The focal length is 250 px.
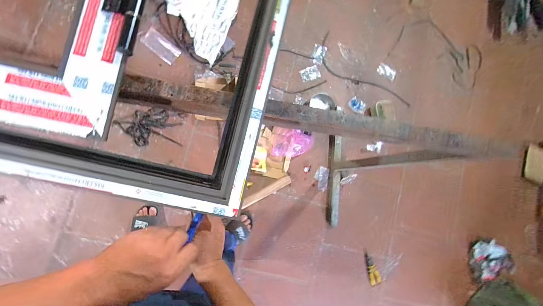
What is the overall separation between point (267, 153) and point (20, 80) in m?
1.002

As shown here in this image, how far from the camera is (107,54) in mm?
364

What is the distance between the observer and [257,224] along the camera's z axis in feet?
4.100

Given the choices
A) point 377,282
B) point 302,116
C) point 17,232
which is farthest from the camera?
point 377,282

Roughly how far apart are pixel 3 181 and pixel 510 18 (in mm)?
2936

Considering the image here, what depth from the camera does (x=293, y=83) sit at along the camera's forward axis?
1349 millimetres

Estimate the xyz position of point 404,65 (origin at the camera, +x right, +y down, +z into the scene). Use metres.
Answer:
(0.769, -0.503, 1.425)

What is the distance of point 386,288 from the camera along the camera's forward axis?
4.459 feet

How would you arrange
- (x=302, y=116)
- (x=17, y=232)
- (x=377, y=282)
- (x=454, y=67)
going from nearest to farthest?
1. (x=302, y=116)
2. (x=17, y=232)
3. (x=377, y=282)
4. (x=454, y=67)

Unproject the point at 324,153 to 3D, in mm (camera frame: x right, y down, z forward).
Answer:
(286, 3, 1322)

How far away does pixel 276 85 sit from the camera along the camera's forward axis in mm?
1343

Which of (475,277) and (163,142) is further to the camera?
(475,277)

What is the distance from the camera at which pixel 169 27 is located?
1.244m

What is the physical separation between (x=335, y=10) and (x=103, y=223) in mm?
1629

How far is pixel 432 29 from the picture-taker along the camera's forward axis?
135.5 centimetres

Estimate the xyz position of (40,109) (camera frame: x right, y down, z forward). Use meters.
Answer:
(-0.317, -0.060, 0.339)

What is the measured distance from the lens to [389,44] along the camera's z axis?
1.460 meters

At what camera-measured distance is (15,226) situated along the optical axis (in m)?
1.040

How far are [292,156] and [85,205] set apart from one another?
994mm

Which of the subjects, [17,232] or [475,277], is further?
[475,277]

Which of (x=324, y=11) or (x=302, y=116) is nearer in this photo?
(x=302, y=116)

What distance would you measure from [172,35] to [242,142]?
1.142 metres

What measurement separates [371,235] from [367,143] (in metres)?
0.532
